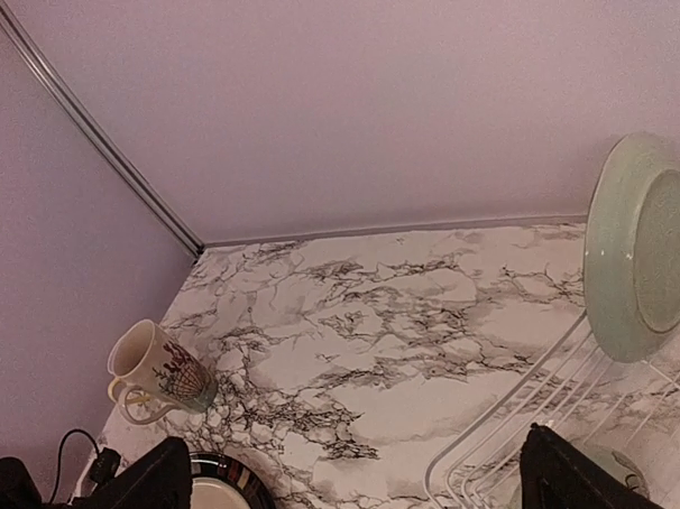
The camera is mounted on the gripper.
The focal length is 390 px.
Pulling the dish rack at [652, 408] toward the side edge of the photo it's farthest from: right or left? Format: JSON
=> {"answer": "left"}
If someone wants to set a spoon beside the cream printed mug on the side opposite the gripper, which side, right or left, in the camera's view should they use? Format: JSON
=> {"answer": "left"}
